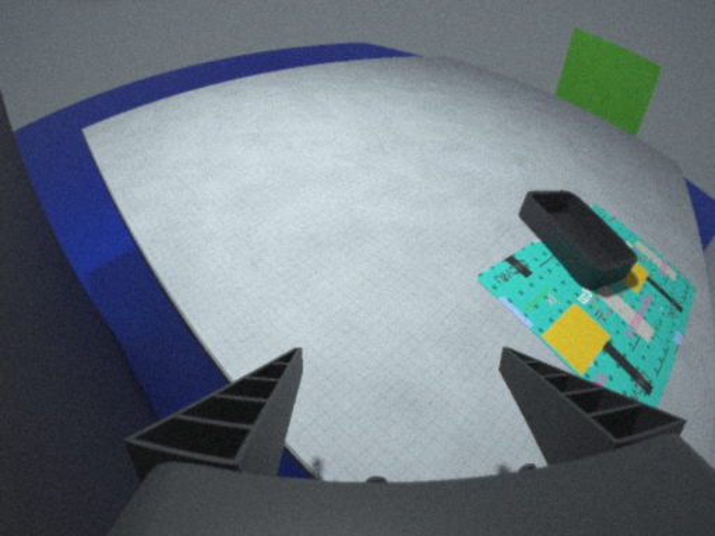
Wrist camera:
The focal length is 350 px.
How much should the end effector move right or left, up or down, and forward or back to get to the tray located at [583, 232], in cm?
Right by 25.6 centimeters; up by 4.3 centimeters; forward by 23.2 centimeters.
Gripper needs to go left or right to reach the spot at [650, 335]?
Right.
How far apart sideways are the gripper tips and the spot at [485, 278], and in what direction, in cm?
Right by 9.0 centimeters.
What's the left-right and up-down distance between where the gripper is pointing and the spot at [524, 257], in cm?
Right by 14.5 centimeters; up by 1.9 centimeters.
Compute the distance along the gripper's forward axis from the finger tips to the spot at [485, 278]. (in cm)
About 14.7 centimeters.
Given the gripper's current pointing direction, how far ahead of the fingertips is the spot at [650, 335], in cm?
About 10.1 centimeters.
